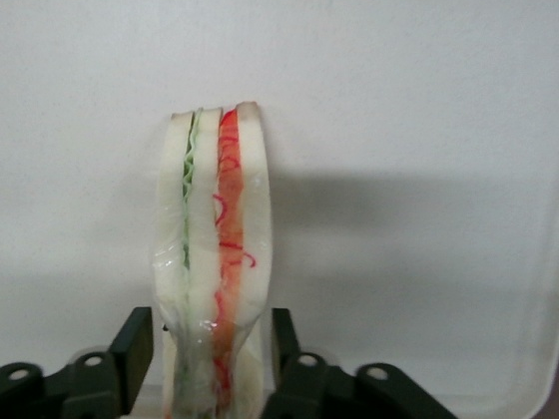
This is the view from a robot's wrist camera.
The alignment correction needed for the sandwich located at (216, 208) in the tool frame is 0.00 m right and 0.05 m up.
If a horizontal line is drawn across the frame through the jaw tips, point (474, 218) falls above it.
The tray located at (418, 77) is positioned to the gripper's right.
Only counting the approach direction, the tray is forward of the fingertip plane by 0.05 m.
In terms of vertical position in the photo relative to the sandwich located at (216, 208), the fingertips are further down.
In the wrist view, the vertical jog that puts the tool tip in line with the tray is 0.11 m up.
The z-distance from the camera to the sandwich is 0.15 m.
